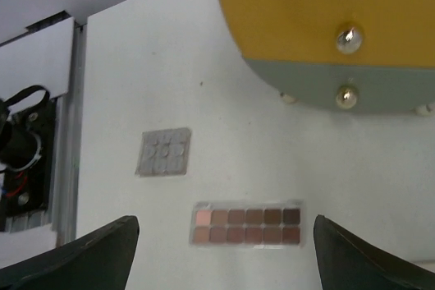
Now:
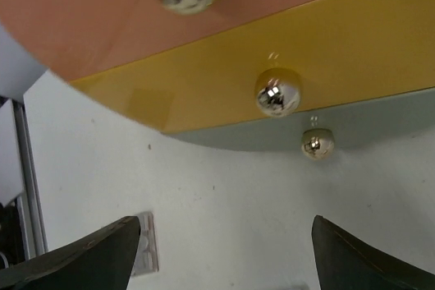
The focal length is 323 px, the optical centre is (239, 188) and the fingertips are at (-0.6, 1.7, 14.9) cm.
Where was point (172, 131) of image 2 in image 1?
[250, 57]
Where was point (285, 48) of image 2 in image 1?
[366, 6]
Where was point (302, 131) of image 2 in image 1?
[339, 84]
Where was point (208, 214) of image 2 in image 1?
[240, 140]
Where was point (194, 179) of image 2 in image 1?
[234, 114]
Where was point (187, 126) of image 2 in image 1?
[263, 55]
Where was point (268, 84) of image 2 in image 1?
[347, 29]
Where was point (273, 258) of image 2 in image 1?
[285, 179]
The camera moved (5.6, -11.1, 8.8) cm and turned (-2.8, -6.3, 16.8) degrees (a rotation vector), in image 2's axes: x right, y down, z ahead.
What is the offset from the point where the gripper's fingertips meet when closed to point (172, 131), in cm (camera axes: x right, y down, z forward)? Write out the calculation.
In image 1: (250, 57)
Lens distortion: small
Corrected for the turn = (250, 57) rotated by (2.8, 6.3, -16.8) degrees = (244, 35)
Parallax in y = 35 - 131 = -96 px
Pixels from centre = 35 - 188 = -153 px
Depth = (focal length · move down - pixels from centre · move ahead) / parallax = (323 · (-11.1) - (-153) · 8.8) / (-96) = (-3585.3 - (-1346.4)) / (-96) = -2238.9 / (-96) = 23.3 cm
Right of the camera = (x - centre x) · depth / focal length = (172 - 239) · 23.3 / 323 = -4.8 cm
Down from the camera = (y - centre y) · depth / focal length = (131 - 188) · 23.3 / 323 = -4.1 cm
Offset = (right, down, depth) - fingertips = (-4.8, -4.1, 23.3) - (-0.6, 1.7, 14.9) = (-4.2, -5.8, 8.4) cm
Between the fingers? no
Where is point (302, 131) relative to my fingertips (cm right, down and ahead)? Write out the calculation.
In image 1: (339, 84)
Lens distortion: small
Corrected for the turn = (339, 84) rotated by (2.8, 6.3, -16.8) degrees = (342, 31)
Parallax in y = 31 - 131 = -100 px
Pixels from centre = 31 - 188 = -157 px
Depth = (focal length · move down - pixels from centre · move ahead) / parallax = (323 · (-11.1) - (-157) · 8.8) / (-100) = (-3585.3 - (-1381.6)) / (-100) = -2203.7 / (-100) = 22.0 cm
Right of the camera = (x - centre x) · depth / focal length = (302 - 239) · 22.0 / 323 = 4.3 cm
Down from the camera = (y - centre y) · depth / focal length = (131 - 188) · 22.0 / 323 = -3.9 cm
Offset = (right, down, depth) - fingertips = (4.3, -3.9, 22.0) - (-0.6, 1.7, 14.9) = (4.9, -5.6, 7.1) cm
Between the fingers? no
